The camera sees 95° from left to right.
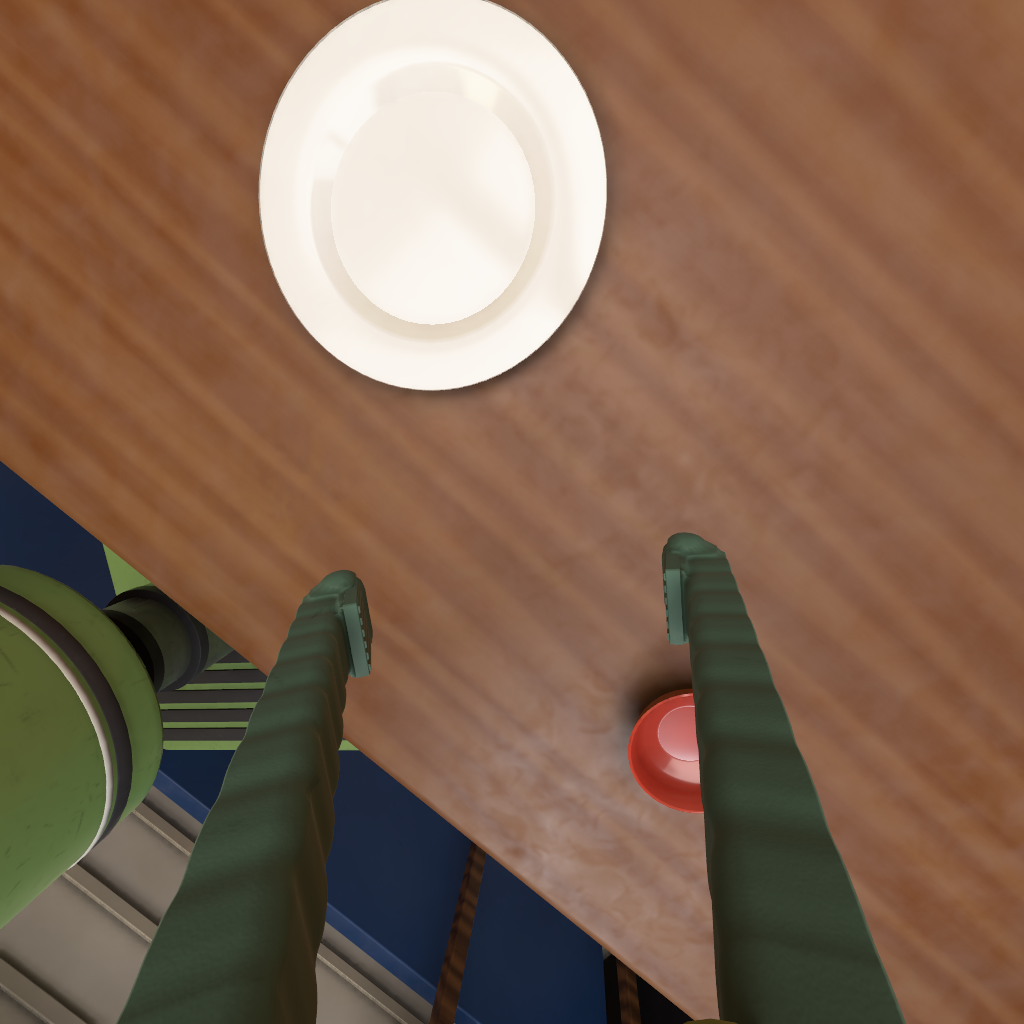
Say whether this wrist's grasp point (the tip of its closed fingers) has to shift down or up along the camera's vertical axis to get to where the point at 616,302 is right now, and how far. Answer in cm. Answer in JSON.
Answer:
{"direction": "up", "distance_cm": 20.9}

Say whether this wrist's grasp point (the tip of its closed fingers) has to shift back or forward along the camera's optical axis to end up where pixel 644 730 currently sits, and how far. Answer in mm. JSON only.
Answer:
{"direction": "forward", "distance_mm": 210}

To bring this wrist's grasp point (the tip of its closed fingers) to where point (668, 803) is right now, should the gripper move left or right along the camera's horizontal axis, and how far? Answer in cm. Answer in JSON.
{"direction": "right", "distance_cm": 14.1}

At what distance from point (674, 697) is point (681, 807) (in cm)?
11.1

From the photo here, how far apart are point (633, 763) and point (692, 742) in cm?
6.3

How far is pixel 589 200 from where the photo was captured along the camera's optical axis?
354 millimetres

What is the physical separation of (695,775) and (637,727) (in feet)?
0.30

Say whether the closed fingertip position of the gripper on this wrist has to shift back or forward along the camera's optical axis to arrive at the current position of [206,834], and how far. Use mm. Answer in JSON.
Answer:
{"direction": "back", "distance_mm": 148}

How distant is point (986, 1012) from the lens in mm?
468

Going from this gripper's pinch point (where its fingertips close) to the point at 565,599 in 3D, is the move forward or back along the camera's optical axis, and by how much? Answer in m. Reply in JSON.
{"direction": "forward", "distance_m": 0.206}

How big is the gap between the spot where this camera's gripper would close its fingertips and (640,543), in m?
0.22

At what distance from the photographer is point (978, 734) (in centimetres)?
41.5

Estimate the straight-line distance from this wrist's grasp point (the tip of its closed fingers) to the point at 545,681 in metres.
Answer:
0.26

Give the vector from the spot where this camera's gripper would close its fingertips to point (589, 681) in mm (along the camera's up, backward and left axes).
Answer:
(-124, -220, -73)

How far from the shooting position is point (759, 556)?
40.8 centimetres

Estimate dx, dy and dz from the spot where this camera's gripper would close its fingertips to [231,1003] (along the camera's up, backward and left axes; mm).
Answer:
(-21, 174, 35)

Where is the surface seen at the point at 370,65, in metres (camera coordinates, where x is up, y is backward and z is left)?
(0.339, -0.356, 0.107)

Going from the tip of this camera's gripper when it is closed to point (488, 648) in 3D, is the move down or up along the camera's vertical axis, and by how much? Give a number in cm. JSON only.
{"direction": "down", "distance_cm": 9.4}

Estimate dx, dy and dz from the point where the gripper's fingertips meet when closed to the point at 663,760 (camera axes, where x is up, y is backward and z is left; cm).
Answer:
(-19.8, -21.6, -14.3)

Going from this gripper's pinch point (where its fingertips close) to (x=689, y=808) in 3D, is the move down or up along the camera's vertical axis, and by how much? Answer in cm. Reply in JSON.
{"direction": "down", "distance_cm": 23.1}
